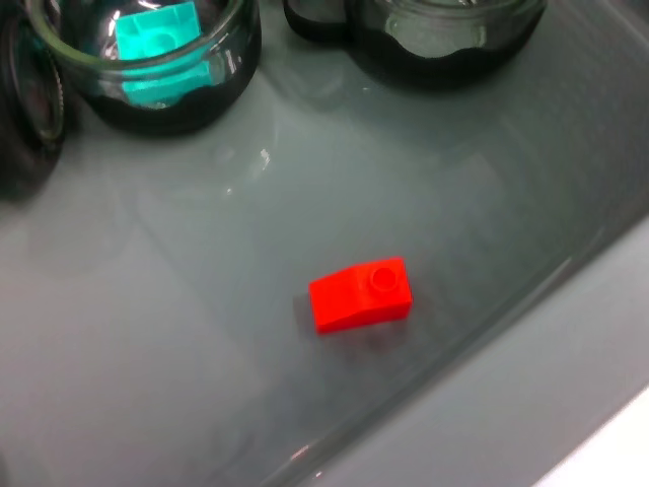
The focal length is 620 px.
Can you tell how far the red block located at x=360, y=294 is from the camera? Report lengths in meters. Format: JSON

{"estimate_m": 0.193}

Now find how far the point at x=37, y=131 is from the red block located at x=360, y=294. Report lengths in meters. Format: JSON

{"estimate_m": 0.120}

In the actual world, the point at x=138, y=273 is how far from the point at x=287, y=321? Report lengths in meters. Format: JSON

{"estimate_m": 0.057}

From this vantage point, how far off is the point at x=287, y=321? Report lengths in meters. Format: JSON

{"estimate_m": 0.214}

